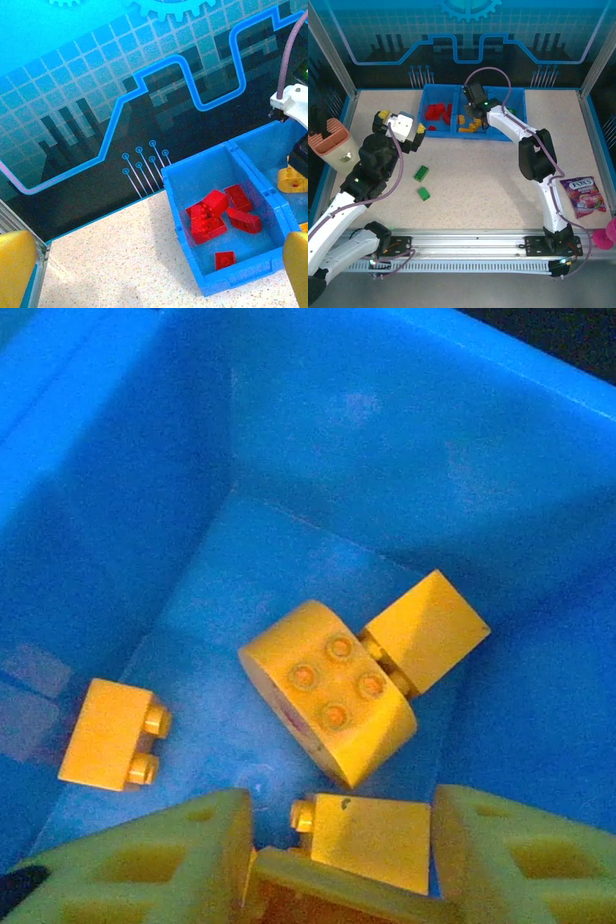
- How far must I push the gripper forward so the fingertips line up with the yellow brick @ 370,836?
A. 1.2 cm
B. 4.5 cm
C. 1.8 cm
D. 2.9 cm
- B.
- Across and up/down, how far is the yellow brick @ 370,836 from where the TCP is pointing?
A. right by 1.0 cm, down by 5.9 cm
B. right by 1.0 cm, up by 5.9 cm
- A.
